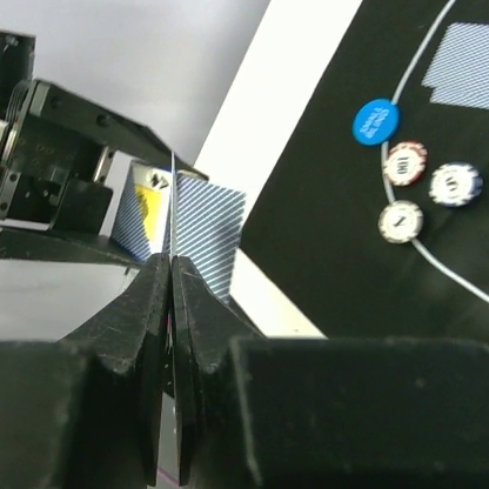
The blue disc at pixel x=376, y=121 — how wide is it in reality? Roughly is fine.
approx. 0.05 m
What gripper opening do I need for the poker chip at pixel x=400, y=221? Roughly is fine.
approx. 0.04 m
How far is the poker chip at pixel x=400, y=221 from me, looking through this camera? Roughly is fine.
approx. 0.43 m
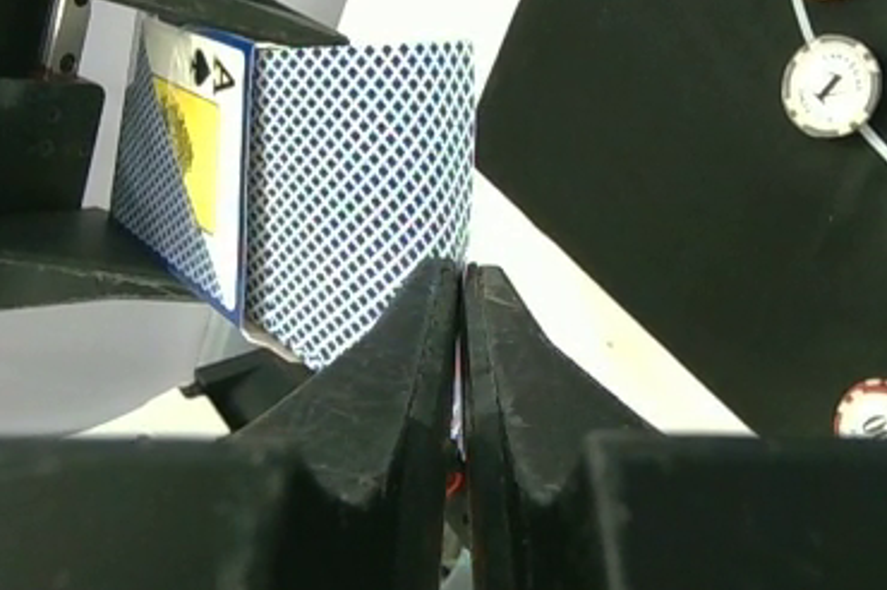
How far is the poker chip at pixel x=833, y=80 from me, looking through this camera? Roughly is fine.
approx. 0.37 m
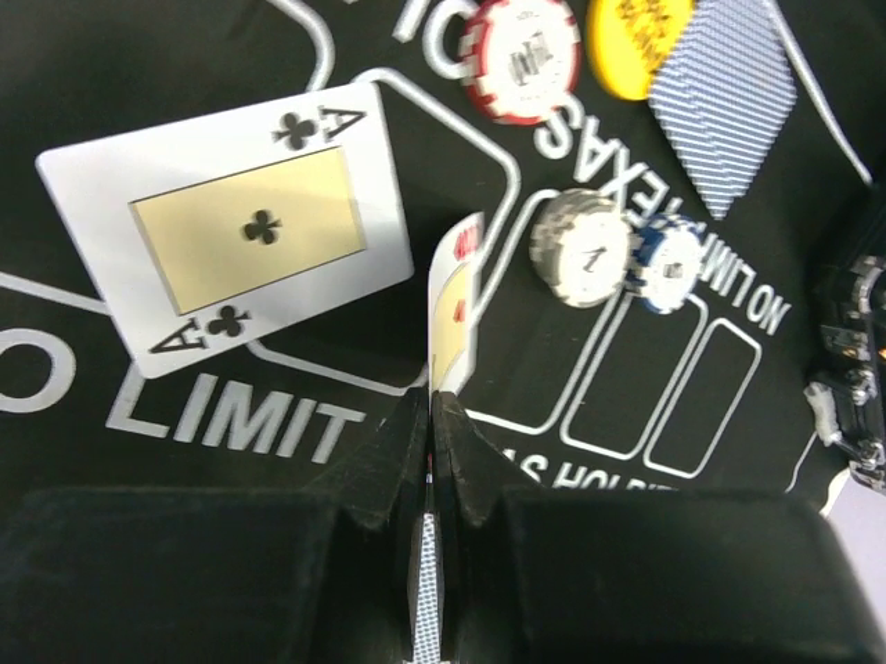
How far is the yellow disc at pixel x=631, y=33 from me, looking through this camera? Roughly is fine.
approx. 0.20 m
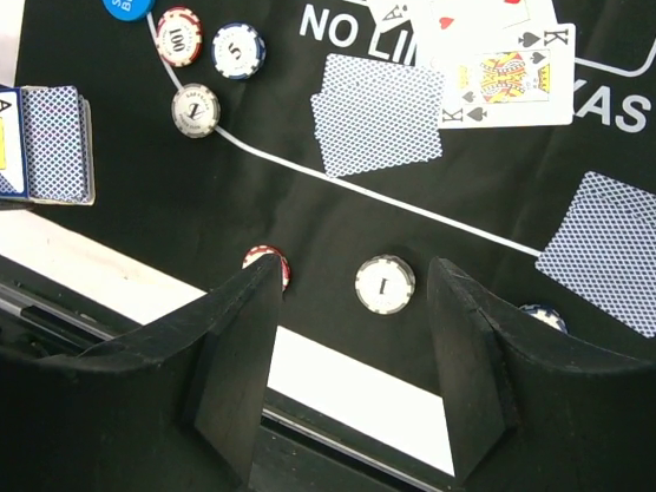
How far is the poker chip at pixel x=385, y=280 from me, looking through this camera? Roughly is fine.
approx. 0.32 m
